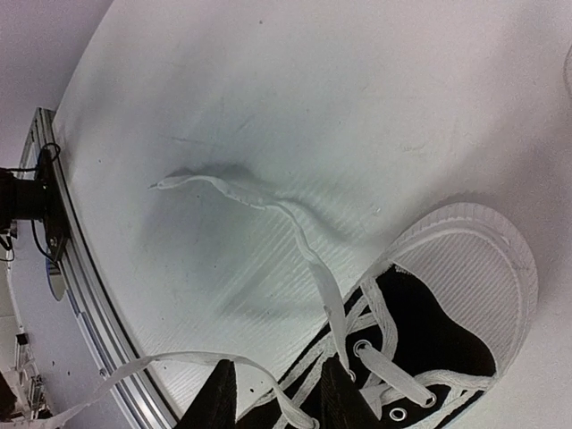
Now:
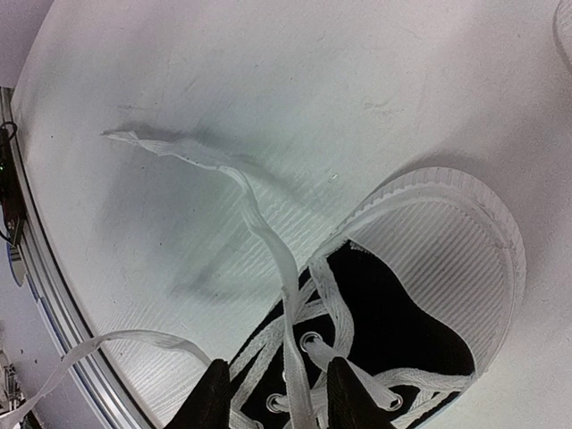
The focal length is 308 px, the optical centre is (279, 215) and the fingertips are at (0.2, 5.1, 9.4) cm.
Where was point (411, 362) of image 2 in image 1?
[444, 364]
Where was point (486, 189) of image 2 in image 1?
[505, 221]
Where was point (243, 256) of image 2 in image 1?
[295, 278]
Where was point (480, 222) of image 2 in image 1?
[499, 248]
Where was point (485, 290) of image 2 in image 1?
[504, 303]
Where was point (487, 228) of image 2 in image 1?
[505, 253]
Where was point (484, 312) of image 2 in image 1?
[503, 322]
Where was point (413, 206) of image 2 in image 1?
[446, 236]
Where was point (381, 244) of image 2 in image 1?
[420, 267]
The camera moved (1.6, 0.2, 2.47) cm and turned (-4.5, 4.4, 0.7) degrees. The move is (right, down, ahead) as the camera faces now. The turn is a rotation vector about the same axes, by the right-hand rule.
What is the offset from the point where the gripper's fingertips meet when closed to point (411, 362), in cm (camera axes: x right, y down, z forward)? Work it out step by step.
Same point in image 1: (444, 364)
Lens distortion: too large to triangulate
Depth by eye ≈ 9.8 cm
Right of the camera ≈ 4.9 cm
Down from the camera ≈ 5.4 cm
Offset = (right, down, depth) - fingertips = (4.9, 5.4, 9.8) - (0.2, 5.1, 9.4) = (4.7, 0.3, 0.4) cm
Would the fingertips close on that exact spot? maybe
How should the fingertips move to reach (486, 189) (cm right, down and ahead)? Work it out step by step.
Same point in image 1: (505, 221)
Lens distortion: too large to triangulate
Depth by eye ≈ 9.4 cm
Right of the camera ≈ 7.5 cm
Down from the camera ≈ -0.9 cm
Offset = (right, down, depth) - fingertips = (7.5, -0.9, 9.4) - (0.2, 5.1, 9.4) = (7.3, -6.0, 0.0) cm
Would the fingertips close on that exact spot? no
